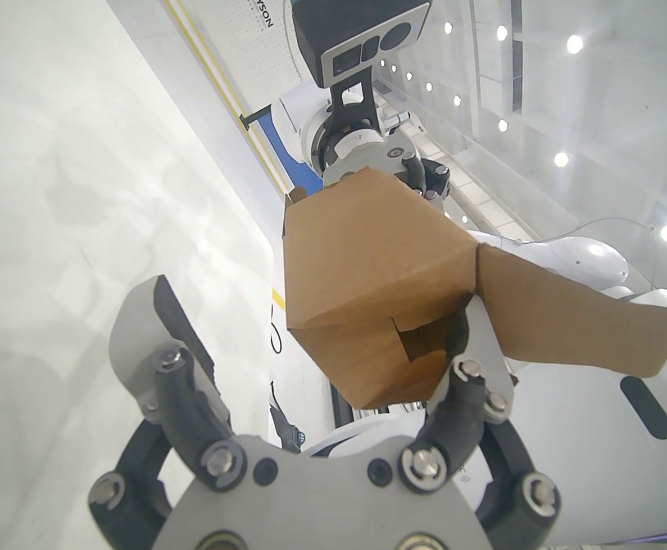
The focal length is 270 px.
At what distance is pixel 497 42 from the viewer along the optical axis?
3831 millimetres

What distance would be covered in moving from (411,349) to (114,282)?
0.25 m

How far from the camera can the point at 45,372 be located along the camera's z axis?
0.15 m

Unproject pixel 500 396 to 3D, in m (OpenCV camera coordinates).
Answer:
(0.049, 0.036, 0.077)

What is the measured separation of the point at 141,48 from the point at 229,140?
0.86 m

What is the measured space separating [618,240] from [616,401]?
15.150ft

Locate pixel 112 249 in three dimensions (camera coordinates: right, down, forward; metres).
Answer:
(-0.204, -0.024, 0.236)

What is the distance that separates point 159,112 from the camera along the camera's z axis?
0.38 meters

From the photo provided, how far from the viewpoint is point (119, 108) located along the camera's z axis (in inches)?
11.84

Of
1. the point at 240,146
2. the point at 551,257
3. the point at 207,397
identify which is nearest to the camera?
the point at 207,397

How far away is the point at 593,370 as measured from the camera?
1.034ft

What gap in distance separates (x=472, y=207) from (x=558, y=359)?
19.213 ft

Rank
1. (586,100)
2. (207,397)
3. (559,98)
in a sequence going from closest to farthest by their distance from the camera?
(207,397)
(586,100)
(559,98)

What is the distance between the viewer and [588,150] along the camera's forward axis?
10.970ft

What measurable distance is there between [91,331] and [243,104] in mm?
3006

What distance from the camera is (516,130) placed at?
4.25 metres

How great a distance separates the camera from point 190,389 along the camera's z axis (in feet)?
0.23

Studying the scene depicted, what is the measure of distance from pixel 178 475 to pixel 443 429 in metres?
0.27

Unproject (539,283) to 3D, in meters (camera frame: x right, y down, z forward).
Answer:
(0.073, 0.003, 0.094)

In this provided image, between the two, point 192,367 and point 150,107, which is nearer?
point 192,367

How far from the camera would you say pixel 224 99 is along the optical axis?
8.081 ft

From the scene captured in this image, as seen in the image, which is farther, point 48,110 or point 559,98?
point 559,98

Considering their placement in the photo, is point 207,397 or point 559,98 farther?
point 559,98
